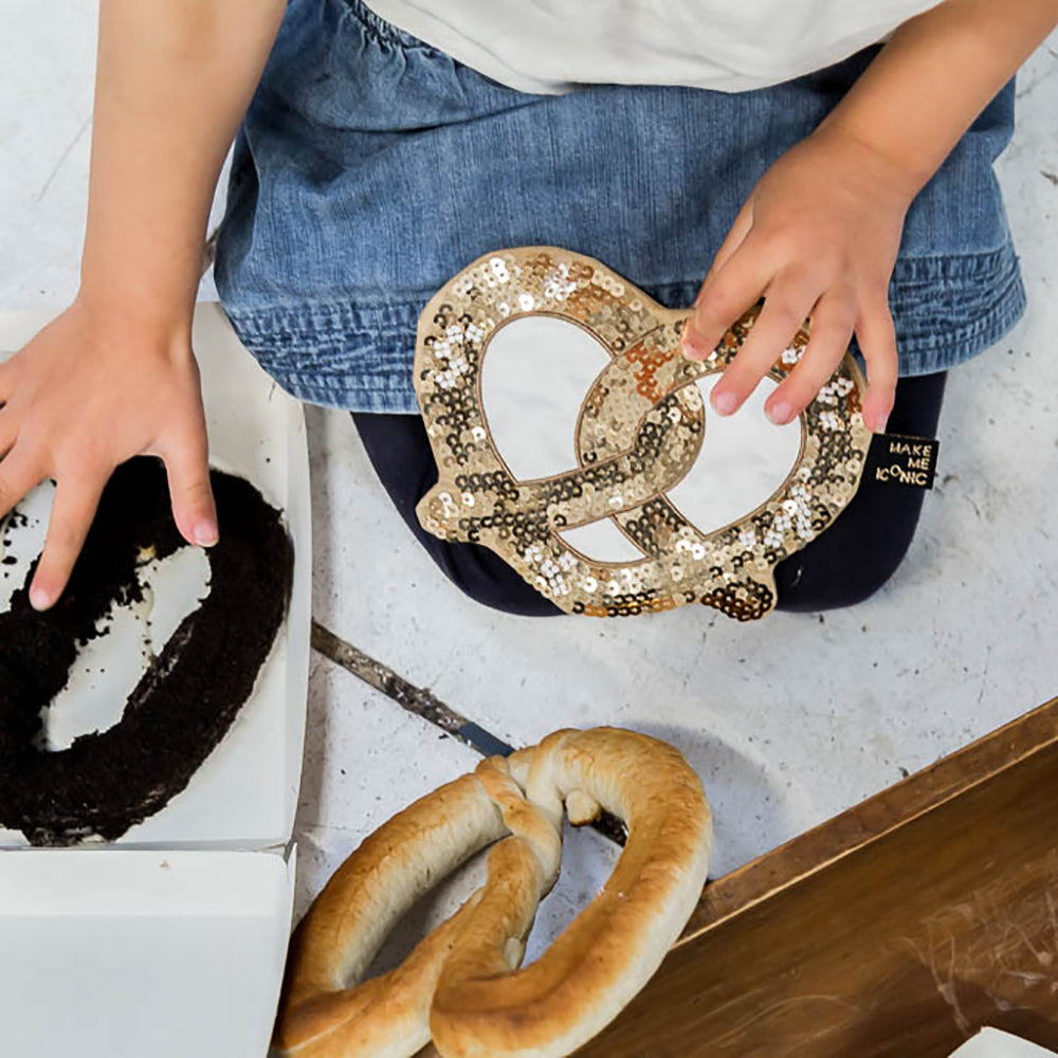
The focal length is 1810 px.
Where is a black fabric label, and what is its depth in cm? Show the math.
Position in the image: (903, 460)
Opposite edges: (867, 459), (935, 461)
Apparent size = sqrt((935 - 867)**2 + (461 - 459)**2) = 68 px
Real size ~ 2.6 cm
Depth = focal length * real size / apparent size = 1810 * 2.6 / 68 = 69.2 cm
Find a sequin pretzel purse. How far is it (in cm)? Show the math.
Position in the image: (618, 443)
Opposite edges: (418, 348), (815, 535)
Apparent size = sqrt((815 - 418)**2 + (535 - 348)**2) = 439 px
Real size ~ 16.8 cm
Depth = focal length * real size / apparent size = 1810 * 16.8 / 439 = 69.3 cm
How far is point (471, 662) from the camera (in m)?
0.778
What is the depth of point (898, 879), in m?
0.592
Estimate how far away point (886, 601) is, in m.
0.777
